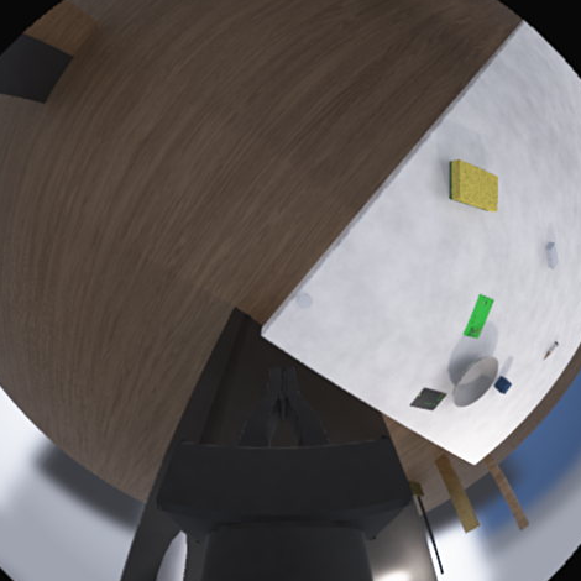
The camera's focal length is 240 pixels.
the card at x=479, y=317 depth from viewpoint - 35.2 cm
the coin at x=305, y=301 observed depth - 33.4 cm
distance between the block at x=502, y=385 and the bowl at x=475, y=381 - 11.0 cm
the block at x=502, y=385 camera distance - 38.9 cm
distance between the surface at x=318, y=251 and the card at x=479, y=317 - 78.4 cm
the surface at x=32, y=326 depth value - 113.9 cm
